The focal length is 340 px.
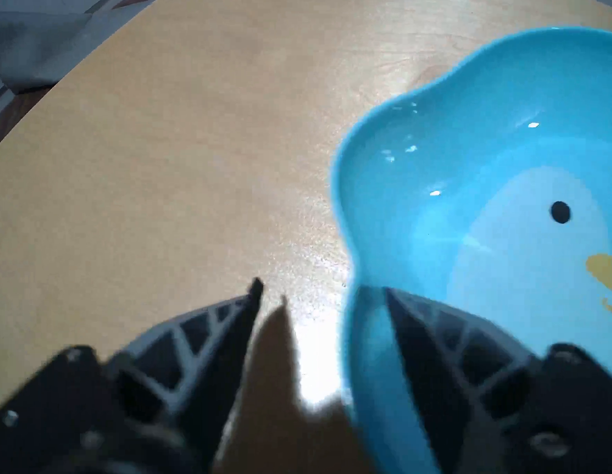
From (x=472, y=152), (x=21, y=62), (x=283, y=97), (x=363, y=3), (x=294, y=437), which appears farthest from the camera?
(x=21, y=62)

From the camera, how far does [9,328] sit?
15.8 cm

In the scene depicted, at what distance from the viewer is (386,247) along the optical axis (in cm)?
14.5

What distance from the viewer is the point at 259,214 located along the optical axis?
0.167 meters

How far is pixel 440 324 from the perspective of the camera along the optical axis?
0.089m

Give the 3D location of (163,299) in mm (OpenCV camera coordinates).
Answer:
(-65, 29, 155)

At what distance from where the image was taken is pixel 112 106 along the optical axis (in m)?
0.216

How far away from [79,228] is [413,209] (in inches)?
6.87

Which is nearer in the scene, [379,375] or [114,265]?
[379,375]

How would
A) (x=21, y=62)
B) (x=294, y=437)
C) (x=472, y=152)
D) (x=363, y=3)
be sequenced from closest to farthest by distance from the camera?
(x=294, y=437) → (x=472, y=152) → (x=363, y=3) → (x=21, y=62)

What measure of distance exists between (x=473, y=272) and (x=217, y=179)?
134 millimetres

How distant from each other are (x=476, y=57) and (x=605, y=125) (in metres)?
0.088

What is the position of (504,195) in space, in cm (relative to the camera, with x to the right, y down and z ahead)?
(9.5, -1.9, 15.2)

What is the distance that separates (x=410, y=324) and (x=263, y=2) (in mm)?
270

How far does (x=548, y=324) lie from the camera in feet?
0.417

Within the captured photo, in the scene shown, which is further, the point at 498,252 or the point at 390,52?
the point at 390,52

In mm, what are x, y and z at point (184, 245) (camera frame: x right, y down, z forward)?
(-59, 5, 165)

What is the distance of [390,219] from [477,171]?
55mm

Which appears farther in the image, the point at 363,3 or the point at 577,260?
the point at 363,3

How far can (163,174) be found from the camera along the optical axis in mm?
185

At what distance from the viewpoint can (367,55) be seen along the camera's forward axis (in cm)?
20.6

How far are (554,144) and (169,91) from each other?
0.771 feet

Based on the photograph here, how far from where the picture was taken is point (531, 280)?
0.135 m
